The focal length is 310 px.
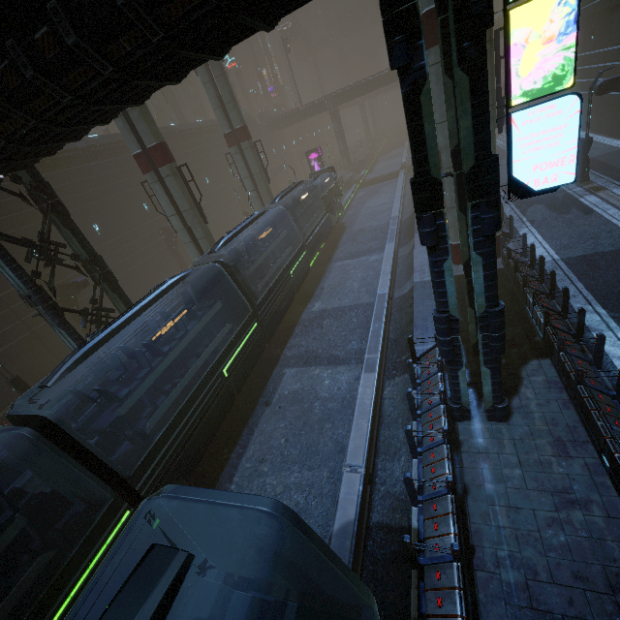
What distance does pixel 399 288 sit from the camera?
17672 millimetres

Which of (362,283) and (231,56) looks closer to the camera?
(362,283)

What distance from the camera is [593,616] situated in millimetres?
5086

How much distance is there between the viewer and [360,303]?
18.0 meters

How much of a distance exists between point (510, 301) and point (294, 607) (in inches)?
484

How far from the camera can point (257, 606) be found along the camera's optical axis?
405 cm

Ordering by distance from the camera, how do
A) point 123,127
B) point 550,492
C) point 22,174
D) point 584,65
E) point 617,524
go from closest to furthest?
point 617,524, point 550,492, point 22,174, point 123,127, point 584,65

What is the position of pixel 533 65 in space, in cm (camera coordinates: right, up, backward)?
(320, 351, -445)

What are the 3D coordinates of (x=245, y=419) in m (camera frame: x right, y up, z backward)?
(-2.73, -4.66, -13.14)

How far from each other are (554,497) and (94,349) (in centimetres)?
1192

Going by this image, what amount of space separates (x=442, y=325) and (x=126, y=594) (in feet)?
21.9

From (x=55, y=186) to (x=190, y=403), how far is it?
24.0 m

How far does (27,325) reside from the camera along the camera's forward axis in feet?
69.3

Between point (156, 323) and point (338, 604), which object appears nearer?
point (338, 604)

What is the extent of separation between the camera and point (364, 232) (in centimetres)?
2808

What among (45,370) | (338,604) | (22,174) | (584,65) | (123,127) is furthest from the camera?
(584,65)

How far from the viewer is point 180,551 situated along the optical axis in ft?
10.0

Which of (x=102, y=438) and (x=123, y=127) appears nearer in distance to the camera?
(x=102, y=438)

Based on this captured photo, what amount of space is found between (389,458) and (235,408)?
7355mm

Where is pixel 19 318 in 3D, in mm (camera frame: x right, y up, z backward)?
(-19538, -554, -20875)

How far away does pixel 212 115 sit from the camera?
6800 centimetres

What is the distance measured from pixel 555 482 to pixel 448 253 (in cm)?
560

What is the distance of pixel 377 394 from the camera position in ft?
38.2
